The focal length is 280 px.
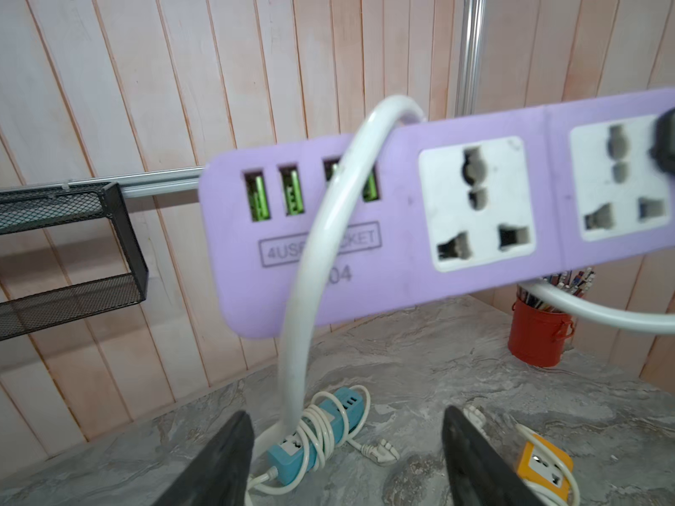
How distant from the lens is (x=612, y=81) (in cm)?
48.6

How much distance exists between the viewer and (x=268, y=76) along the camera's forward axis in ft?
1.64

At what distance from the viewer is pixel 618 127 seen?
0.09 metres

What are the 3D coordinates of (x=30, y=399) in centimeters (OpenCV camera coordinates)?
(-45.2, 20.2, 42.7)

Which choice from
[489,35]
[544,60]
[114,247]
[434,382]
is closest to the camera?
[114,247]

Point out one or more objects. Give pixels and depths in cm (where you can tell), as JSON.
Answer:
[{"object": "white cord", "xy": [321, 228]}, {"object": "purple power strip", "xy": [387, 228], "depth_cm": 8.0}, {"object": "teal power strip", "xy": [295, 443]}]

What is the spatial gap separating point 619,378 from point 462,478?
0.64 m

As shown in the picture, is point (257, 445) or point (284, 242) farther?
point (257, 445)

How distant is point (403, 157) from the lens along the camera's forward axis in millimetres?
81

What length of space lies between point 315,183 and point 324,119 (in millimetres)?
538

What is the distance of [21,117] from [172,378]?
41.6cm

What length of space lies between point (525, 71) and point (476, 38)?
5.44 inches

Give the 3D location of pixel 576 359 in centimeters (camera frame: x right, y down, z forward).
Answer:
(46.8, 19.6, 53.5)

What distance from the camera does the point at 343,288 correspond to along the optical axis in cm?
8.0

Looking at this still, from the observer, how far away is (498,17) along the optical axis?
60.8 centimetres

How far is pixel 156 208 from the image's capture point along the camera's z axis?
0.46 meters

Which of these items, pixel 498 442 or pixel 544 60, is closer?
pixel 498 442

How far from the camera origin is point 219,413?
494mm
